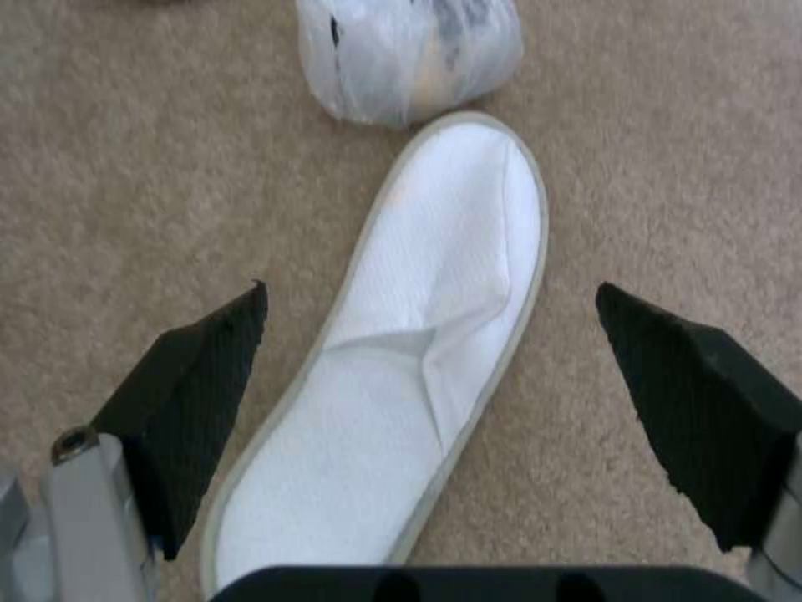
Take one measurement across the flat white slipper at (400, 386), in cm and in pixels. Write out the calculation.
Physical size ~ 9.6 cm
Opposite edges: (316, 340), (474, 426)
Apparent size = sqrt((474 - 316)**2 + (426 - 340)**2) = 180 px
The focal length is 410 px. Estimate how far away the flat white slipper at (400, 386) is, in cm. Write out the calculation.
Distance = focal length * physical size / apparent size = 410 * 9.6 / 180 = 21.9 cm
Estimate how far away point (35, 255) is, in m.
0.231
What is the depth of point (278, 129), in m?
0.287
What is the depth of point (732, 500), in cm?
7.6
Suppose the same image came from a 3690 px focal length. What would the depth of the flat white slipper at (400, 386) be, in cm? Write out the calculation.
Distance = focal length * physical size / apparent size = 3690 * 9.6 / 180 = 196.8 cm
